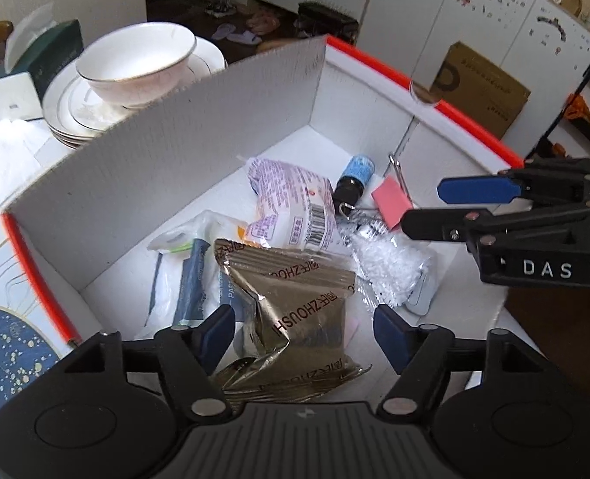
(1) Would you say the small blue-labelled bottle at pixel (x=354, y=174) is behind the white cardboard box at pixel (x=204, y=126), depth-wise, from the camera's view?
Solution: Yep.
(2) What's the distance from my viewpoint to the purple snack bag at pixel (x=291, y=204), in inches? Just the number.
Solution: 8.2
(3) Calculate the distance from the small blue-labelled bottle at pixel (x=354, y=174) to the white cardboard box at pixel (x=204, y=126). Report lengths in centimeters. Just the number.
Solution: 13.2
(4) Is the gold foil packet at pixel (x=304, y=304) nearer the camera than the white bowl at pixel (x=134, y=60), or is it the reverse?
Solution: gold foil packet
